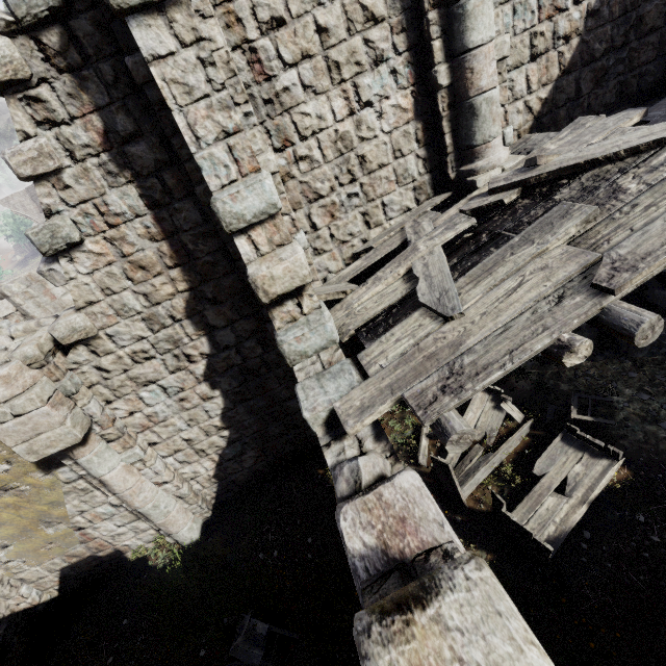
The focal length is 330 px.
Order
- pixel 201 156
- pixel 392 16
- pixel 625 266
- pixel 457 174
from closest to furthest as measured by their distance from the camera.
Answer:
pixel 625 266
pixel 201 156
pixel 392 16
pixel 457 174

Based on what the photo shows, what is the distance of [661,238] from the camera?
3125 mm

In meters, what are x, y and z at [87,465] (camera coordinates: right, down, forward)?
(-4.87, 2.63, 6.61)

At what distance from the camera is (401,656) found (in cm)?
160

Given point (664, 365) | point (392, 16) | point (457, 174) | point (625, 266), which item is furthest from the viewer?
point (664, 365)

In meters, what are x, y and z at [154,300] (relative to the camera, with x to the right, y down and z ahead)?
(-3.26, -0.60, 6.08)

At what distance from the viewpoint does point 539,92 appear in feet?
20.4

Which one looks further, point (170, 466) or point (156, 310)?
point (170, 466)

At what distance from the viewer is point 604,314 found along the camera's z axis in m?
3.01

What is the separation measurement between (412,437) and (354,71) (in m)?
7.23

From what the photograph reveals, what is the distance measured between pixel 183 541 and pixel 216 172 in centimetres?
851

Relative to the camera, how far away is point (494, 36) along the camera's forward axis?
202 inches

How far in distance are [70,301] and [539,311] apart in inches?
507

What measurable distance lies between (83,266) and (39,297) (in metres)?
6.46

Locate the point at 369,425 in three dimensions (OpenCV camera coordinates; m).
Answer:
(0.43, 1.07, 3.86)

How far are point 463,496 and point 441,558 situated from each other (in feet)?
15.1

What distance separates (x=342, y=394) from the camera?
13.1 feet

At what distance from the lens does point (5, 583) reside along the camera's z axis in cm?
809

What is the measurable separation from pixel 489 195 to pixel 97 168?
237 inches

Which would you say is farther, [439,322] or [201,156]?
[201,156]

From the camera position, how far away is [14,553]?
7891 millimetres

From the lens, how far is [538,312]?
131 inches

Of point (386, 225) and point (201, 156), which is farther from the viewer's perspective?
point (386, 225)
